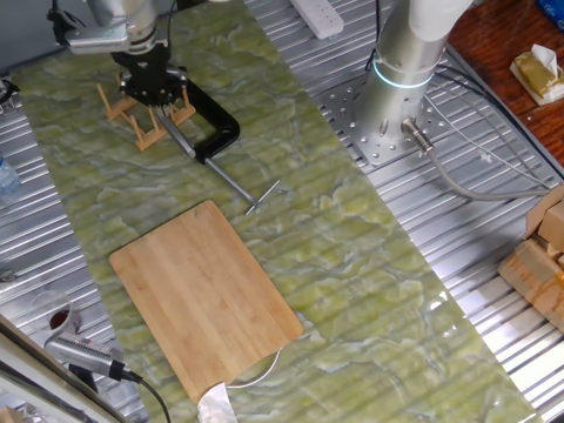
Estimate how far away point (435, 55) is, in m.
1.022
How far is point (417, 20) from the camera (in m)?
0.926
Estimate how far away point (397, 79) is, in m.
1.066
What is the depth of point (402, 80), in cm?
106.6
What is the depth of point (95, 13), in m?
0.764
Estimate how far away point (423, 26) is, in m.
0.937
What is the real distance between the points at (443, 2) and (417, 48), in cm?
10.9
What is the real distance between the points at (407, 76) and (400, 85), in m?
0.027
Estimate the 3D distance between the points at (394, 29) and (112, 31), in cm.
50.5
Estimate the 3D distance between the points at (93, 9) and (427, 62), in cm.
60.8
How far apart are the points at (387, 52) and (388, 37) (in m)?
0.031
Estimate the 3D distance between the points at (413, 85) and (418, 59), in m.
0.074
